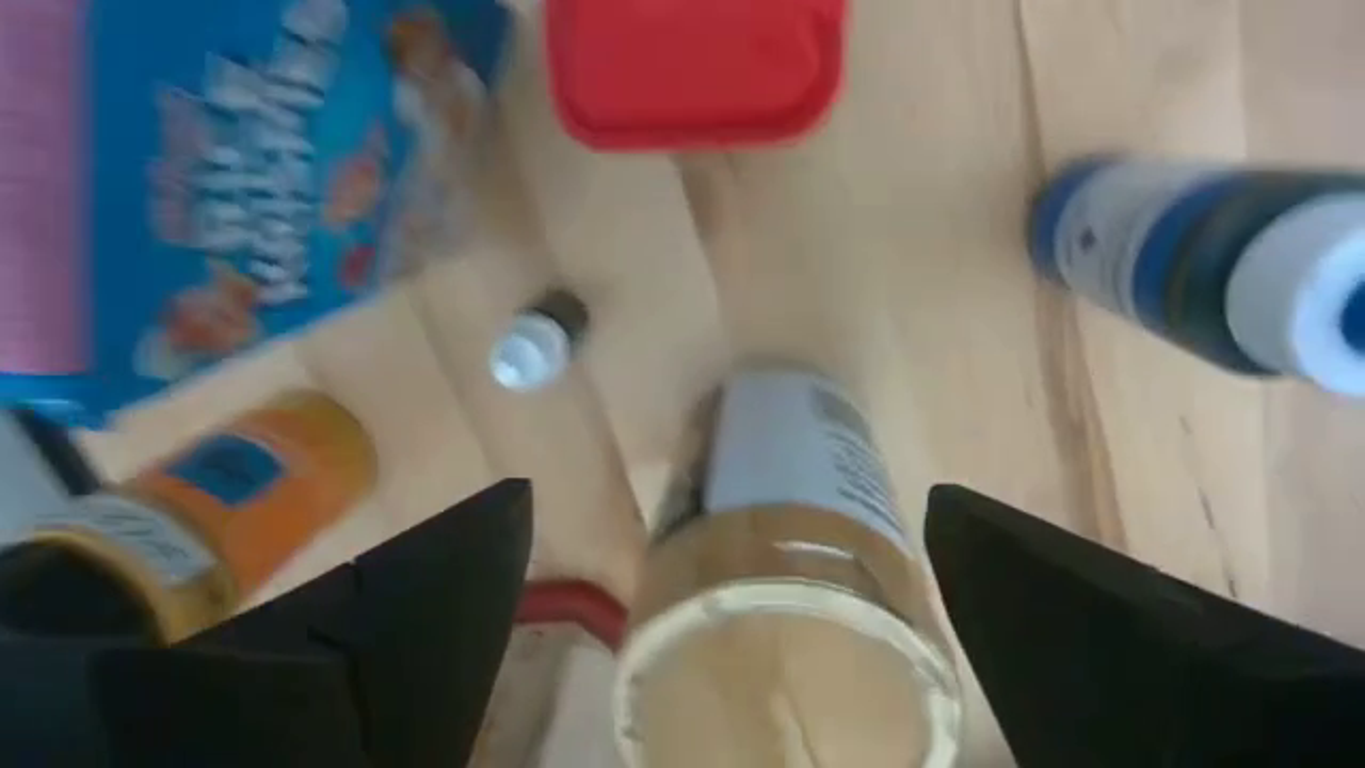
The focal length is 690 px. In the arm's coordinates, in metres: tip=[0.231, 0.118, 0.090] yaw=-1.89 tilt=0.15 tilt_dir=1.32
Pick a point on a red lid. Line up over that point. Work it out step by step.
Red lid: at (694, 62)
Spot straight below the gripper: (766, 326)
Error right in the image ≈ -0.012 m
Error up in the image ≈ 0.065 m
Image right, in the arm's axes = (cos(yaw), sin(yaw)) = (cos(-1.89), sin(-1.89)) = (-0.314, -0.949)
Image up, in the arm's axes = (-sin(yaw), cos(yaw)) = (0.949, -0.314)
Move = error right × image right + error up × image up = -0.012 × (-0.314, -0.949) + 0.065 × (0.949, -0.314) = (0.065, -0.009) m
Target = tip + move = (0.231, 0.118) + (0.065, -0.009) = (0.296, 0.109) m
Length of the move = √(0.065² + (-0.009)²) = 0.066 m
Lined up already (within 0.02 m)? 0.066 ≥ 0.02, so no
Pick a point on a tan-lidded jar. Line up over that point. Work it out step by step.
Tan-lidded jar: at (790, 577)
Spot straight below the gripper: (766, 326)
Error right in the image ≈ 0.007 m
Error up in the image ≈ -0.009 m
Image right, in the arm's axes = (cos(yaw), sin(yaw)) = (cos(-1.89), sin(-1.89)) = (-0.314, -0.949)
Image up, in the arm's axes = (-sin(yaw), cos(yaw)) = (0.949, -0.314)
Move = error right × image right + error up × image up = 0.007 × (-0.314, -0.949) + (-0.009) × (0.949, -0.314) = (-0.011, -0.004) m
Target = tip + move = (0.231, 0.118) + (-0.011, -0.004) = (0.220, 0.114) m
Length of the move = √((-0.011)² + (-0.004)²) = 0.012 m
Lined up already (within 0.02 m)? 0.012 < 0.02, so yes
